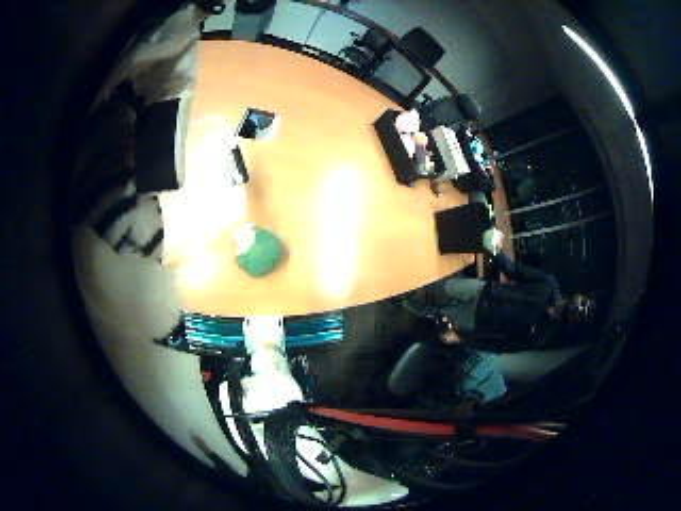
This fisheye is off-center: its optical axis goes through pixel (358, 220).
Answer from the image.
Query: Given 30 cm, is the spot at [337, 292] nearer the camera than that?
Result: No.
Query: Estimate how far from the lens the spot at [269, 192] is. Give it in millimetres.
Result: Estimated at 482 mm.
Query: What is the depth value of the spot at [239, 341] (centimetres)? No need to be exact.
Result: The depth is 35 cm.
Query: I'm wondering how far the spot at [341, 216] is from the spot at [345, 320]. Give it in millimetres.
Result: Straight line: 1146 mm.
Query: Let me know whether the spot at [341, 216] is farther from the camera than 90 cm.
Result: No.
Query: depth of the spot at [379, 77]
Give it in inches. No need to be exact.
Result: About 44 in.
